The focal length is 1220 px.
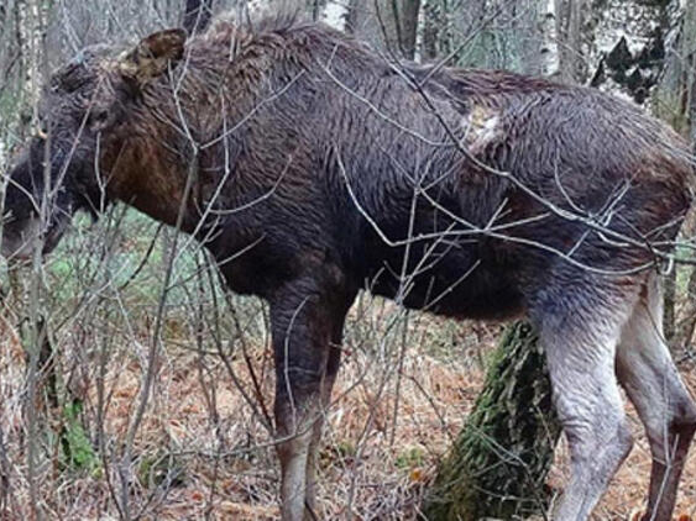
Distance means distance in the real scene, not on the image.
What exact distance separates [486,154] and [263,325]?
137 inches

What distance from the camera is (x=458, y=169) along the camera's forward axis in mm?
4903

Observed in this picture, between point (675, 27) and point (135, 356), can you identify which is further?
point (135, 356)

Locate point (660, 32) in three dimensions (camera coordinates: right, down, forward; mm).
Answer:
(1421, -1036, 5531)

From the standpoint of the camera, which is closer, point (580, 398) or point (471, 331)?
point (580, 398)

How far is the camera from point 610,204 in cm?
469

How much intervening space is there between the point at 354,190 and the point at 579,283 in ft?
3.31

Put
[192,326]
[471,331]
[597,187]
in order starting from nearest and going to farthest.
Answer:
[597,187], [192,326], [471,331]

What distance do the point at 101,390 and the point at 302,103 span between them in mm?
1619

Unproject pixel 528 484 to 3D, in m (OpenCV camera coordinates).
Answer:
(0.87, 1.08, 5.84)

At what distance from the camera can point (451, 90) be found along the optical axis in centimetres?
514

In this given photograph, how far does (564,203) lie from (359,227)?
90 centimetres

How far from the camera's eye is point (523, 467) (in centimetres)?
581

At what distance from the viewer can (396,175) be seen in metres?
5.05

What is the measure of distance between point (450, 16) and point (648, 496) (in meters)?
8.03

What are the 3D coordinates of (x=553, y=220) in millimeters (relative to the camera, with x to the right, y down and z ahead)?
(801, -157, 4748)

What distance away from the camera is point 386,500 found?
19.2 ft

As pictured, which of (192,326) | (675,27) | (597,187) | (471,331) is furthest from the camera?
(471,331)

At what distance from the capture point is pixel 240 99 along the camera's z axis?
17.3 ft

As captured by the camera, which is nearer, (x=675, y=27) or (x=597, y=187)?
(x=597, y=187)

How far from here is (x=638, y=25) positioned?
549cm

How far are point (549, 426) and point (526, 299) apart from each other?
3.57ft

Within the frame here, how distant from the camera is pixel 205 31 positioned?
558 cm
